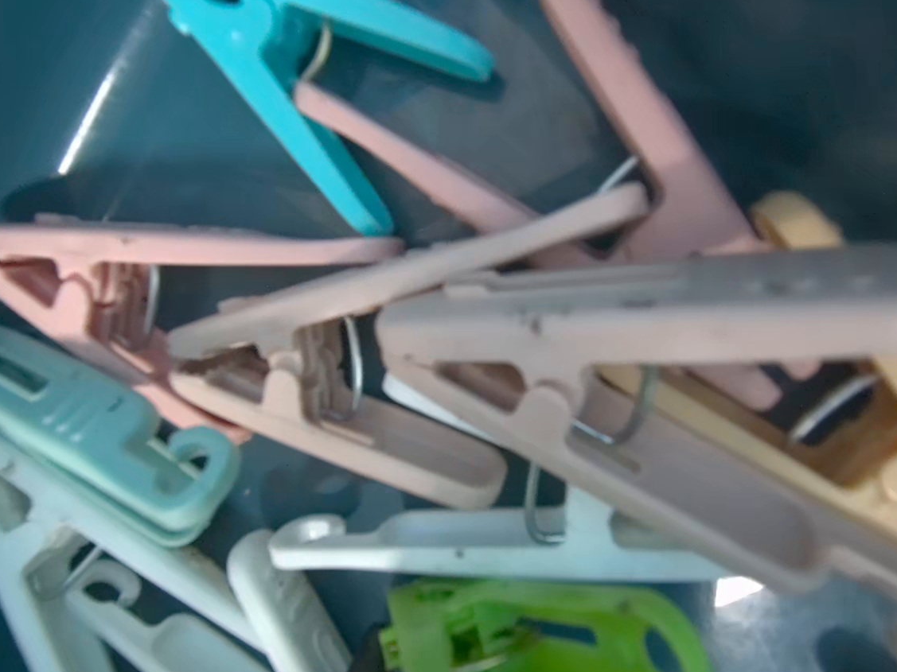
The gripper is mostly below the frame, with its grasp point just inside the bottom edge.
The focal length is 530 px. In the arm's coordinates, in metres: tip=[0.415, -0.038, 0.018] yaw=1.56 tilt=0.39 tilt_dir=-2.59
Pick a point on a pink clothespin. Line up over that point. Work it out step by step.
Pink clothespin: at (72, 271)
Spot straight below the gripper: (431, 652)
Gap right in the picture ~ -0.056 m
Gap up in the picture ~ 0.062 m
Picture right, in the arm's axes = (cos(yaw), sin(yaw)) = (cos(1.56), sin(1.56)) = (0.011, 1.000)
Picture up, in the arm's axes = (-sin(yaw), cos(yaw)) = (-1.000, 0.011)
Move = gap right * picture right + gap up * picture up = -0.056 * (0.011, 1.000) + 0.062 * (-1.000, 0.011) = (-0.063, -0.055) m
New position = tip + move = (0.415, -0.038) + (-0.063, -0.055) = (0.352, -0.093) m
Distance to move = sqrt((-0.063)**2 + (-0.055)**2) = 0.084 m
Lined up before the move (within 0.02 m)? 0.084 >= 0.02, so no
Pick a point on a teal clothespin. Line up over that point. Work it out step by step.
Teal clothespin: at (56, 404)
Spot straight below the gripper: (431, 652)
Gap right in the picture ~ -0.059 m
Gap up in the picture ~ 0.042 m
Picture right, in the arm's axes = (cos(yaw), sin(yaw)) = (cos(1.56), sin(1.56)) = (0.011, 1.000)
Picture up, in the arm's axes = (-sin(yaw), cos(yaw)) = (-1.000, 0.011)
Move = gap right * picture right + gap up * picture up = -0.059 * (0.011, 1.000) + 0.042 * (-1.000, 0.011) = (-0.043, -0.059) m
New position = tip + move = (0.415, -0.038) + (-0.043, -0.059) = (0.372, -0.097) m
Distance to move = sqrt((-0.043)**2 + (-0.059)**2) = 0.073 m
Lined up before the move (within 0.02 m)? 0.073 >= 0.02, so no
